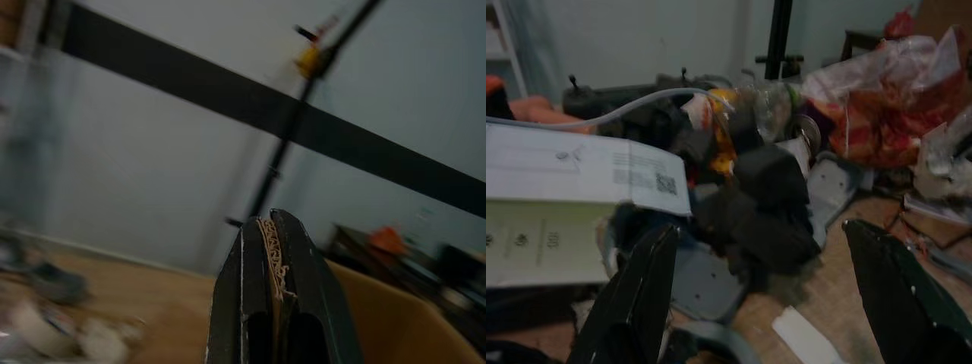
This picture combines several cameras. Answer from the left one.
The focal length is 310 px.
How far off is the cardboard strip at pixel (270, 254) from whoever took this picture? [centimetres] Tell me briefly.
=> The distance from the camera to the cardboard strip at pixel (270, 254) is 7.9cm.
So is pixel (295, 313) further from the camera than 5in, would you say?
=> Nope
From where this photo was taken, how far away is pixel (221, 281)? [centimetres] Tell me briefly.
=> Seen from the camera, pixel (221, 281) lies at a depth of 7.6cm.
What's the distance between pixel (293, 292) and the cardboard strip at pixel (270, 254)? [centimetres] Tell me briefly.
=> The real-world distance between pixel (293, 292) and the cardboard strip at pixel (270, 254) is approximately 1.3cm.
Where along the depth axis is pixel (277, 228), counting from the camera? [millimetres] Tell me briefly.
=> Pixel (277, 228) is at a depth of 87mm.
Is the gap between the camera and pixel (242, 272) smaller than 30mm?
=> Nope
